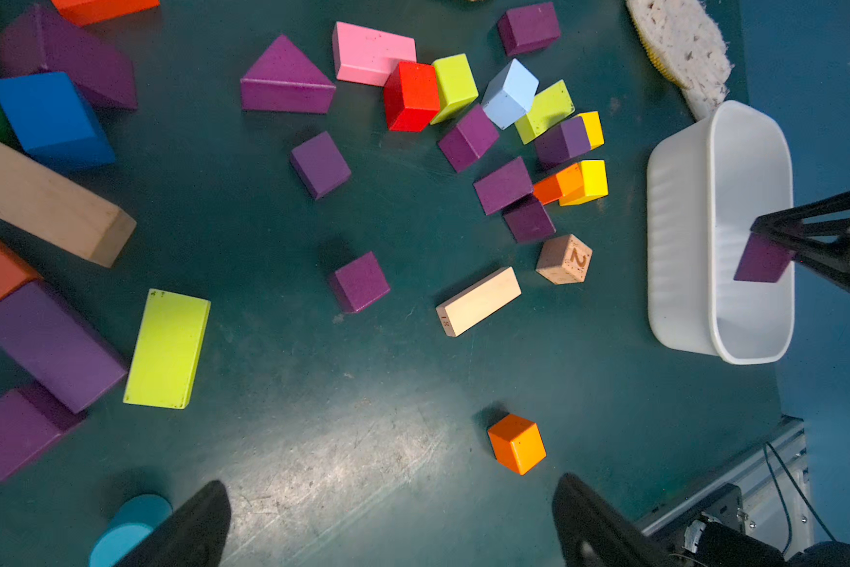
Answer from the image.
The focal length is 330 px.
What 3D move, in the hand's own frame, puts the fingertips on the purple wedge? Left: 6.1 centimetres / up: 11.0 centimetres / forward: 16.7 centimetres.
